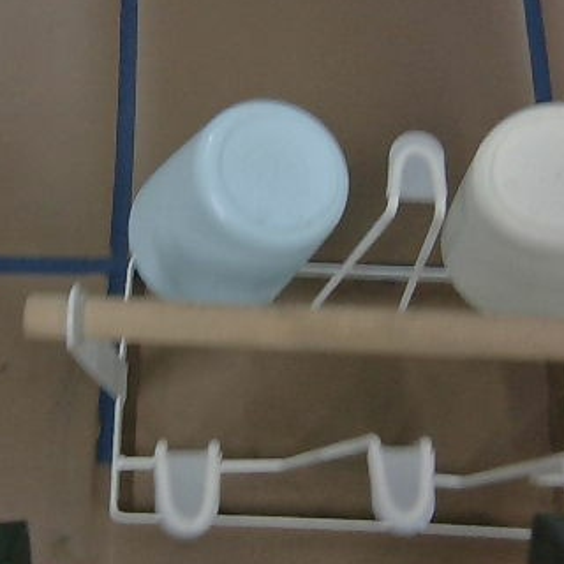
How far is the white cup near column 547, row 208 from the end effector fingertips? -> 19.0 cm
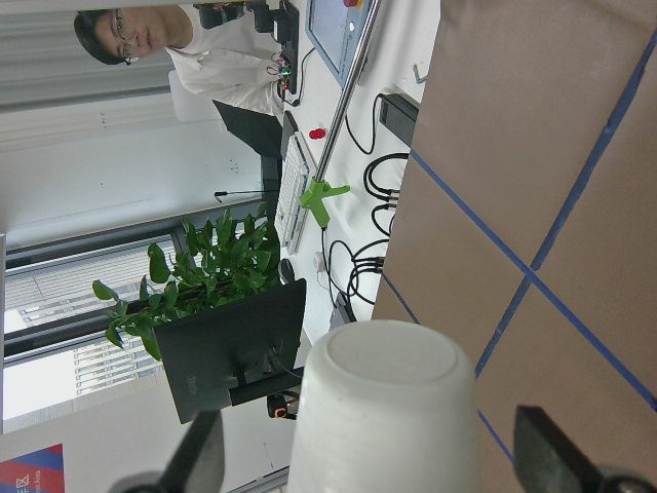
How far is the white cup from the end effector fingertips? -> 2.6 cm
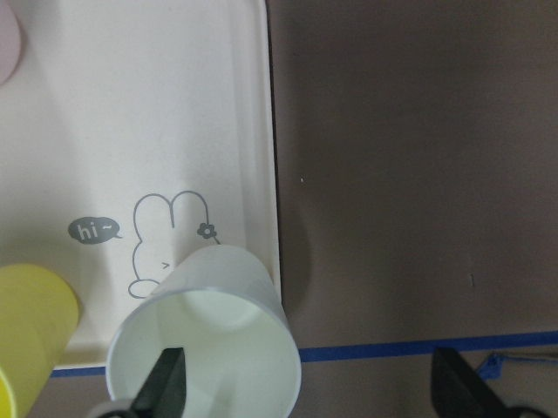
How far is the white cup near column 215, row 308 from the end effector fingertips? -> 9.5 cm
